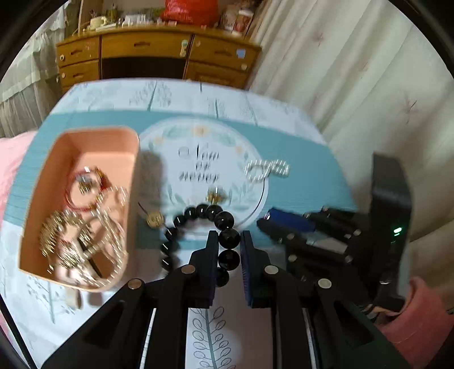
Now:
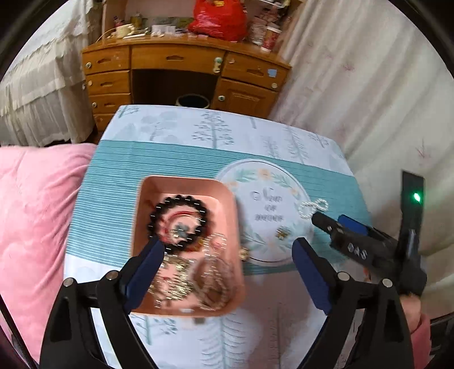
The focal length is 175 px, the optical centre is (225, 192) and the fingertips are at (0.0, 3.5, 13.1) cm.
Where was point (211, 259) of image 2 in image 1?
[104, 218]
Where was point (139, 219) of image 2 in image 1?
[48, 177]
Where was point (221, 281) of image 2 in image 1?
[117, 248]
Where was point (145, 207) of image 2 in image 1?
[58, 166]
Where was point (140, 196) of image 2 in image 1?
[51, 153]
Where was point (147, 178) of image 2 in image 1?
[63, 136]
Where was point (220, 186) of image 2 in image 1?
[129, 135]
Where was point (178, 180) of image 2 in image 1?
[91, 135]
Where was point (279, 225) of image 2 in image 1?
[212, 186]
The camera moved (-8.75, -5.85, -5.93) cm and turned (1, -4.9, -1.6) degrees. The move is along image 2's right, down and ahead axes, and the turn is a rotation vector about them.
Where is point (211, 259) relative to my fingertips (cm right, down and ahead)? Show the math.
Match in image 1: (104, 218)
Lens distortion: too large to triangulate
Depth by eye ≈ 21.0 cm
Right of the camera ≈ -1.8 cm
Down from the camera ≈ 8.4 cm
Offset = (right, down, depth) − fingertips = (-1.8, 8.4, 21.0) − (0.0, 3.5, 13.1) = (-1.8, 4.9, 7.9) cm
Would the fingertips close on that exact spot? no
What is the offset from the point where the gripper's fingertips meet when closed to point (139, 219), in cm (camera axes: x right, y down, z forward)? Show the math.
Match in image 1: (48, 177)
Lens distortion: too large to triangulate
Depth by eye ≈ 19.9 cm
Right of the camera ≈ -10.8 cm
Down from the camera ≈ 3.3 cm
Offset = (right, down, depth) − fingertips = (-10.8, 3.3, 19.9) − (0.0, 3.5, 13.1) = (-10.8, -0.2, 6.8) cm
Would the fingertips close on that exact spot? no
